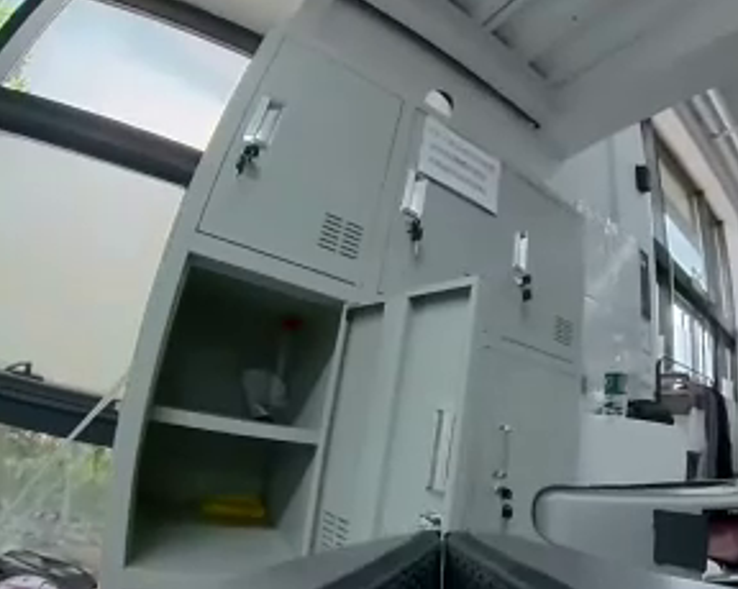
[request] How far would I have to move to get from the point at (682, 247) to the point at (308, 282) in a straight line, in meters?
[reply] 4.612
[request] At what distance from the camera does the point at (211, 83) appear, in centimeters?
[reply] 140.6
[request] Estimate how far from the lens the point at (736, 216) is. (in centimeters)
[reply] 431.5
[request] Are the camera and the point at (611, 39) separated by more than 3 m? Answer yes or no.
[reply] no
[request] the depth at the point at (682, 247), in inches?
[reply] 137.2
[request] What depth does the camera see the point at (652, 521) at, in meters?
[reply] 0.099
